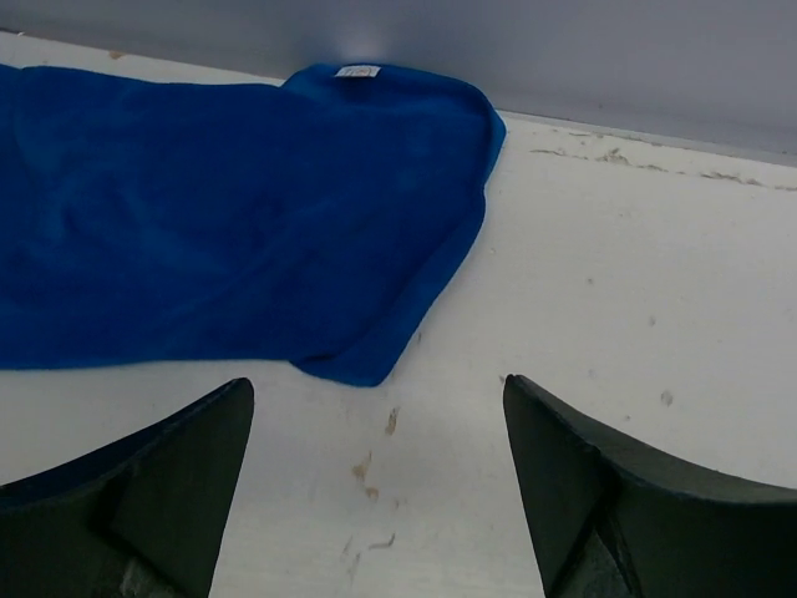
**On a centred gripper, which side is a bumper pad against the towel at (253, 221) least needed, left or right?**
right

**Which side of centre, left or right, is the only one the part of the towel at (253, 221) is present in?**
left

